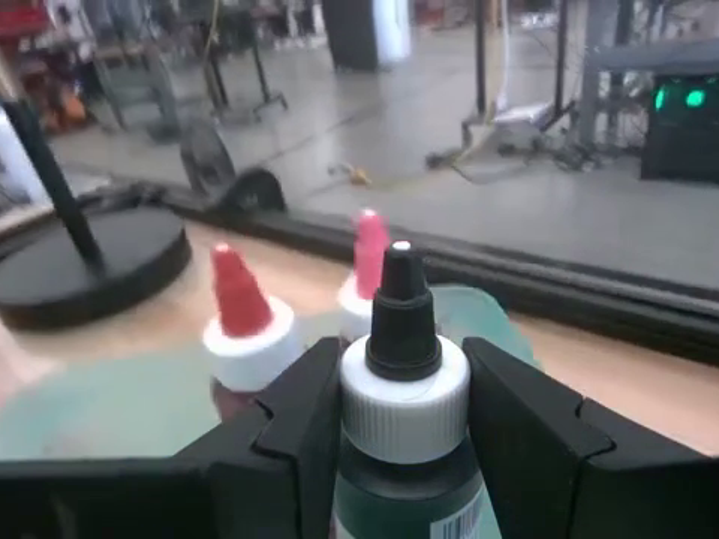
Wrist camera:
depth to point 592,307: 10.0 inches
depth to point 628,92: 98.2 inches
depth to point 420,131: 139.2 inches
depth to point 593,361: 9.5 inches
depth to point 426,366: 3.6 inches
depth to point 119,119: 194.6 inches
